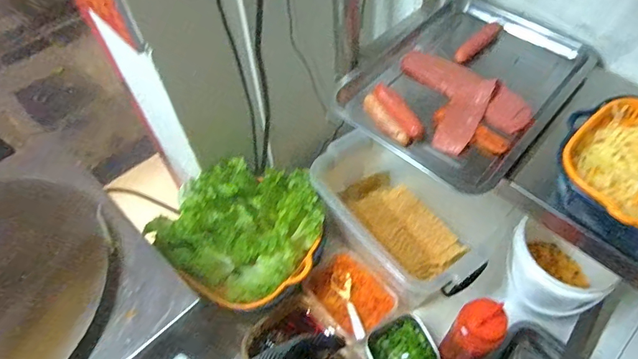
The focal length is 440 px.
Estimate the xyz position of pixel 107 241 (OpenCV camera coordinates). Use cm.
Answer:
(-31.9, 9.4, 69.4)

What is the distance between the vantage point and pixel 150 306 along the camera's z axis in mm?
647

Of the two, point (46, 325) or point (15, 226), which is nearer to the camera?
point (46, 325)

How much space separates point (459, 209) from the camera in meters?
0.854

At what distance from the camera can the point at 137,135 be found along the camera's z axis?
2718mm

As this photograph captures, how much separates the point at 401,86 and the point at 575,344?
1.705ft

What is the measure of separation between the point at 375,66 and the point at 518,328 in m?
0.516

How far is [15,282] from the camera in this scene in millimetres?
656

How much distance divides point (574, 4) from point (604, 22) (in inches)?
2.01

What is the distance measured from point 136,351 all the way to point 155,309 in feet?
0.195

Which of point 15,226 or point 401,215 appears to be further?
point 401,215

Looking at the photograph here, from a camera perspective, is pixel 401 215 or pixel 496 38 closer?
pixel 496 38

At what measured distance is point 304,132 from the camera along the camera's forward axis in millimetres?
907

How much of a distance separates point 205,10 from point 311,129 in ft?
0.964

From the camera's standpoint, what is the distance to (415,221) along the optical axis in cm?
88.6

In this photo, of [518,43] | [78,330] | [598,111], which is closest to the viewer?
[598,111]

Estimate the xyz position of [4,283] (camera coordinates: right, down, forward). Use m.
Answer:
(-0.445, 0.148, 0.657)

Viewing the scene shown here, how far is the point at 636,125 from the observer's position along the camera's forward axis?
1.644ft

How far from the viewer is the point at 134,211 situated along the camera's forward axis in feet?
3.598

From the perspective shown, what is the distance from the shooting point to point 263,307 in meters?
0.751

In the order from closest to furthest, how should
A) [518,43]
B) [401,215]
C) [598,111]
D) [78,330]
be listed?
[598,111] → [78,330] → [518,43] → [401,215]

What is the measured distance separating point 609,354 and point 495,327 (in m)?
0.357

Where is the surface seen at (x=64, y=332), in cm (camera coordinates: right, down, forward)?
(-33.0, 20.0, 59.5)
